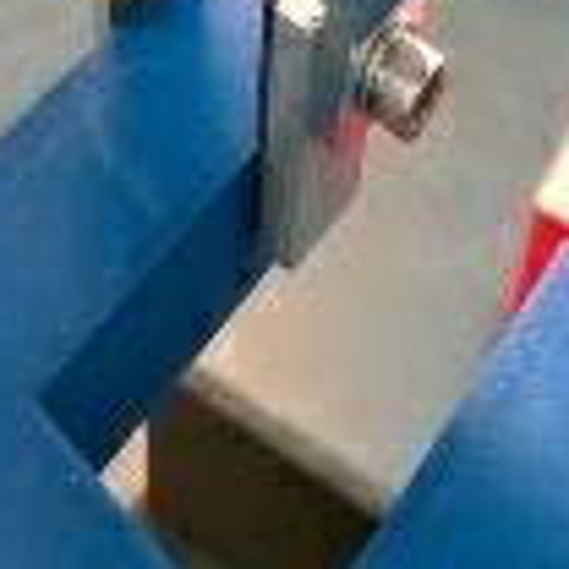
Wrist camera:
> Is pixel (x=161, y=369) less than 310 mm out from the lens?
Yes
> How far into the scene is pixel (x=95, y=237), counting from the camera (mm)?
Roughly 127 mm.
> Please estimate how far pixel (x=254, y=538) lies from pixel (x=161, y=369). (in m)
Close to 0.117 m.
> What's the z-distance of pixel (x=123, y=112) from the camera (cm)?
Depth: 13.9 cm.
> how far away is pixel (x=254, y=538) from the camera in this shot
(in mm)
Close to 244 mm.
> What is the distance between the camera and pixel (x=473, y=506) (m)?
Estimated at 0.113 m.
